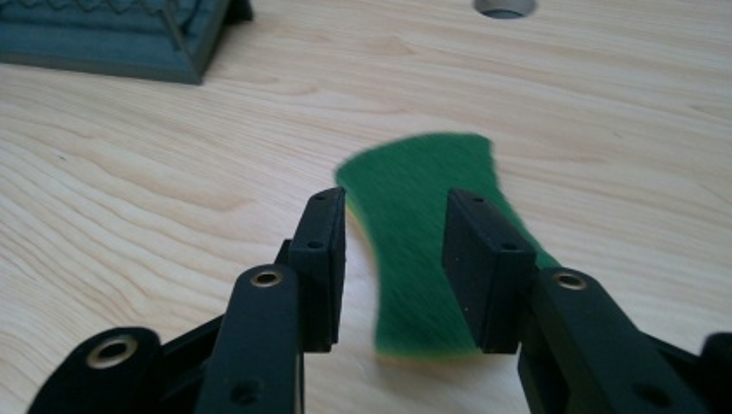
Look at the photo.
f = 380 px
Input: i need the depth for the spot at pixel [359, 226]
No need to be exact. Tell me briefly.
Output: The spot at pixel [359, 226] has a depth from the camera of 19 cm.
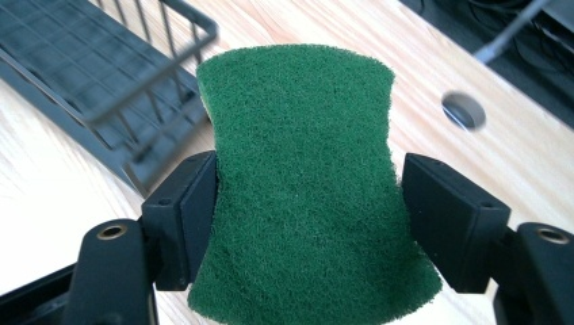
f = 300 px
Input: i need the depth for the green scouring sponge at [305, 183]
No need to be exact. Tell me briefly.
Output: The green scouring sponge at [305, 183] has a depth from the camera of 9 cm.
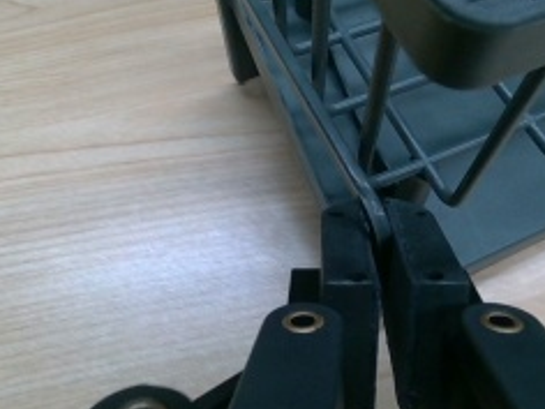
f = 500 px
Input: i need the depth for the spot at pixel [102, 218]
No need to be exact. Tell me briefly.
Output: The spot at pixel [102, 218] has a depth from the camera of 15 cm.
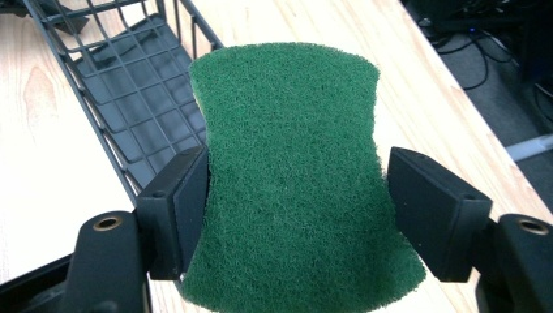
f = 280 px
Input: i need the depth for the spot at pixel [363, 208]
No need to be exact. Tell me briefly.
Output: The spot at pixel [363, 208] has a depth from the camera of 9 cm.
